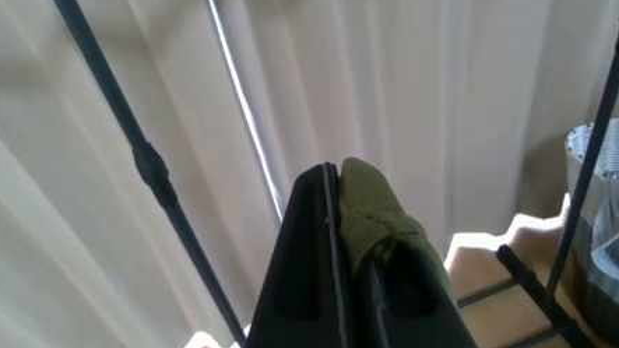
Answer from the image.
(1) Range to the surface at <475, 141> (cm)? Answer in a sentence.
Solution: The image puts the surface at <475, 141> at a depth of 102.0 cm.
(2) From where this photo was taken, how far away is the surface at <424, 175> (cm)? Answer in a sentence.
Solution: Relative to the camera, the surface at <424, 175> sits at a depth of 105.4 cm.
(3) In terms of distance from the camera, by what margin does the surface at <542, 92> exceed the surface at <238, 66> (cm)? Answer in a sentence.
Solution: Behind the surface at <238, 66>, at a greater camera distance, sits the surface at <542, 92>, by 22.1 cm.
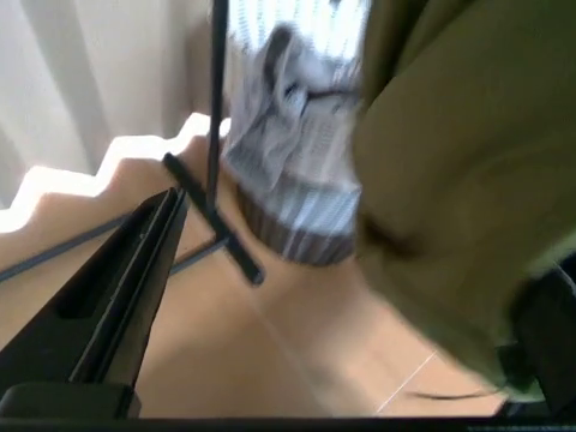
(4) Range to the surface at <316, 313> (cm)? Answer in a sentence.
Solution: The image puts the surface at <316, 313> at a depth of 85.6 cm.
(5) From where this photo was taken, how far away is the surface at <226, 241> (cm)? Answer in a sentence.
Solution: Relative to the camera, the surface at <226, 241> sits at a depth of 91.6 cm.
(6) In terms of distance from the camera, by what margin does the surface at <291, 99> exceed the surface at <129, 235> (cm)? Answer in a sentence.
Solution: Behind the surface at <129, 235>, at a greater camera distance, sits the surface at <291, 99>, by 31.4 cm.
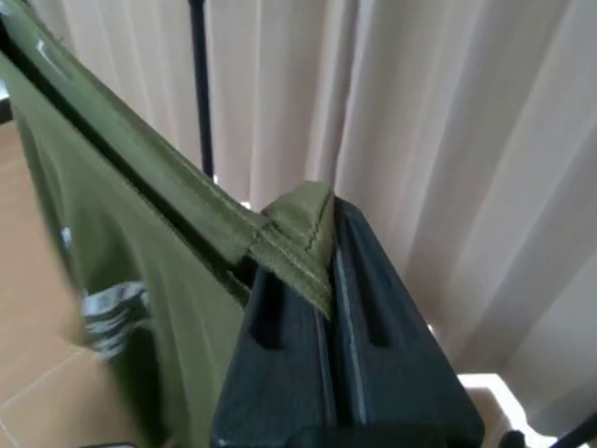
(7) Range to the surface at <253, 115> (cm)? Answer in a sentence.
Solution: The image puts the surface at <253, 115> at a depth of 97.4 cm.
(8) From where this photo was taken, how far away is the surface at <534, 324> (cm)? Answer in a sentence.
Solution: Relative to the camera, the surface at <534, 324> sits at a depth of 82.7 cm.
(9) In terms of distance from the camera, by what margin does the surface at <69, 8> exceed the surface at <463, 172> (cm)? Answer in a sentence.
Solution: Behind the surface at <463, 172>, at a greater camera distance, sits the surface at <69, 8>, by 48.2 cm.
